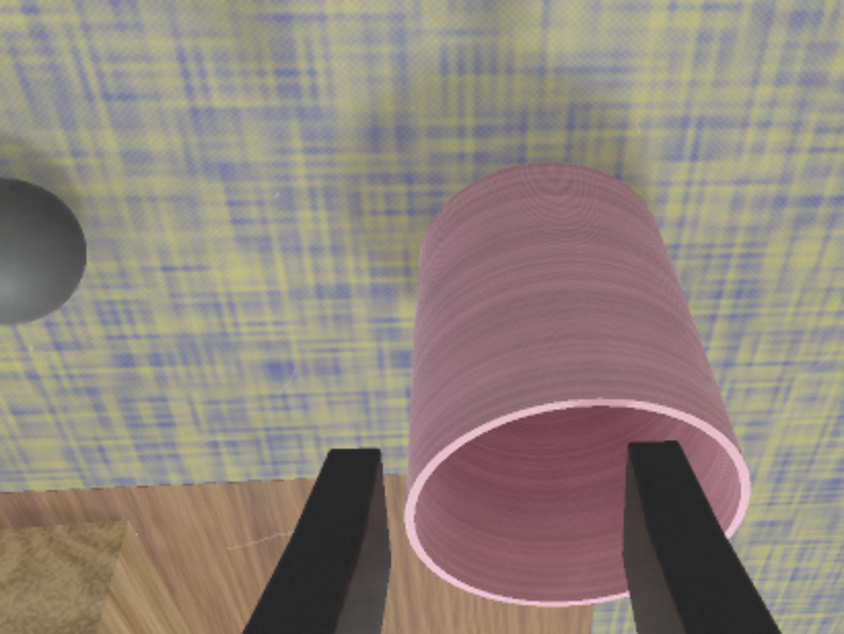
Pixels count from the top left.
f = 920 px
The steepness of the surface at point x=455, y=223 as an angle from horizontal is 88 deg.
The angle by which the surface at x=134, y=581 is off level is 90 deg.
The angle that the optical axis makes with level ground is 47 deg.
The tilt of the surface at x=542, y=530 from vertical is 2 deg.
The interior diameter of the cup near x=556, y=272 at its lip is 66 mm.
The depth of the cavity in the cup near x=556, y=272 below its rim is 77 mm.
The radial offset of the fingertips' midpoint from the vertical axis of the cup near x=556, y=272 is 36 mm.
